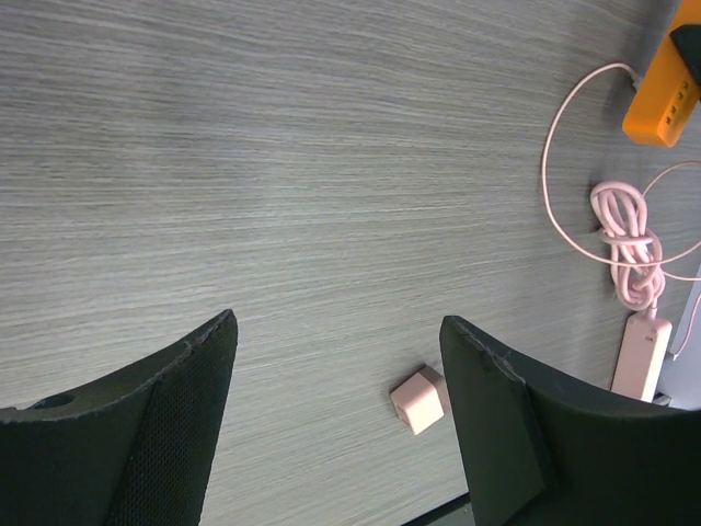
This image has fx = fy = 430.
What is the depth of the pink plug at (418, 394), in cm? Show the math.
Physical size ≈ 4.4 cm
Endpoints: (407, 379), (438, 419)
Size in pixels = √((438 − 407)² + (419 − 379)²) = 51 px
Distance = focal length × physical size ÷ size in pixels = 430 × 4.4 ÷ 51 = 37.1 cm
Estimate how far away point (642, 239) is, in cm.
42.8
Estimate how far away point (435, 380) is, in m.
0.366
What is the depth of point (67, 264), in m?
0.217
